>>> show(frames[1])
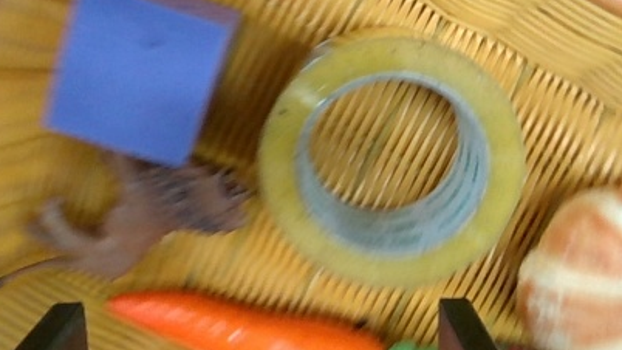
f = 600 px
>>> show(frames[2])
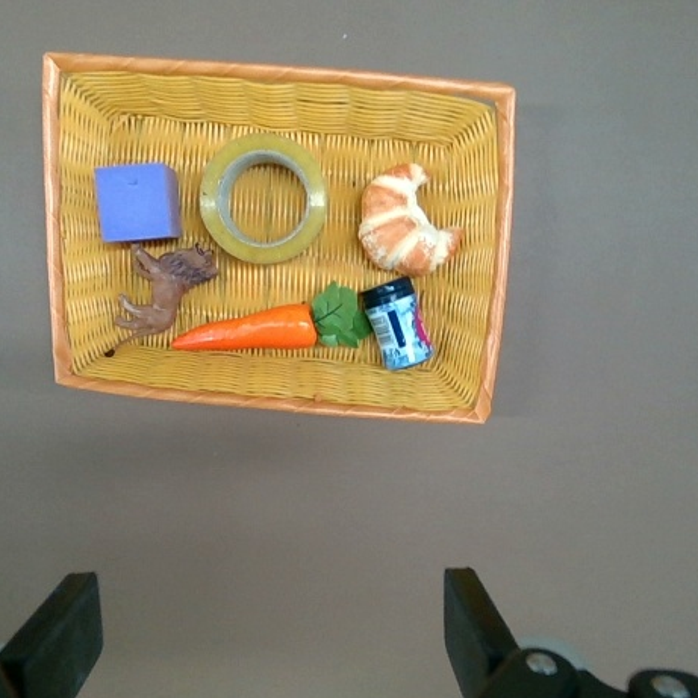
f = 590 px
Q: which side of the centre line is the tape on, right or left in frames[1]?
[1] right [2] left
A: [1]
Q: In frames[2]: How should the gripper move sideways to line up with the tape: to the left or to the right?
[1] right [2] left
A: [2]
